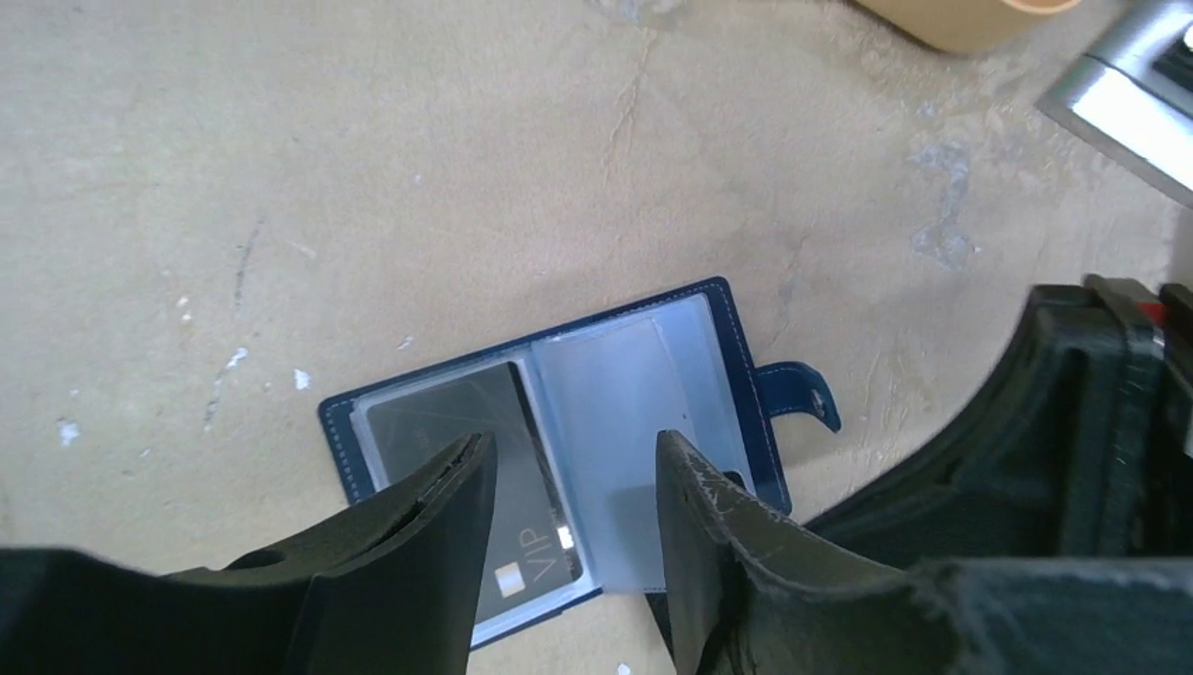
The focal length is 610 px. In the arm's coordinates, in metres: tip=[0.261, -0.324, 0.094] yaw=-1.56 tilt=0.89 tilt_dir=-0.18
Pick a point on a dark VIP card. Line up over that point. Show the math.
Dark VIP card: pixel (474, 404)
Going straight down, the gripper lands at: (536, 419)
Error right in the image: about -0.022 m
Error up in the image: about 0.005 m
Image right, in the arm's axes = (cos(yaw), sin(yaw)) = (cos(-1.56), sin(-1.56)) = (0.011, -1.000)
Image up, in the arm's axes = (-sin(yaw), cos(yaw)) = (1.000, 0.011)
Move = error right * image right + error up * image up = -0.022 * (0.011, -1.000) + 0.005 * (1.000, 0.011) = (0.005, 0.022) m
New position = tip + move = (0.261, -0.324) + (0.005, 0.022) = (0.266, -0.302) m
Length of the move = sqrt(0.005^2 + 0.022^2) = 0.023 m
Lined up already (within 0.02 m)? 0.023 >= 0.02, so no
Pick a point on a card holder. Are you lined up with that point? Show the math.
Card holder: pixel (577, 390)
Going straight down, the gripper lands at: (536, 419)
Error right in the image: about 0.014 m
Error up in the image: about 0.010 m
Image right, in the arm's axes = (cos(yaw), sin(yaw)) = (cos(-1.56), sin(-1.56)) = (0.011, -1.000)
Image up, in the arm's axes = (-sin(yaw), cos(yaw)) = (1.000, 0.011)
Move = error right * image right + error up * image up = 0.014 * (0.011, -1.000) + 0.010 * (1.000, 0.011) = (0.010, -0.014) m
New position = tip + move = (0.261, -0.324) + (0.010, -0.014) = (0.271, -0.338) m
Length of the move = sqrt(0.010^2 + (-0.014)^2) = 0.017 m
Lined up (within 0.02 m)? 0.017 < 0.02, so yes
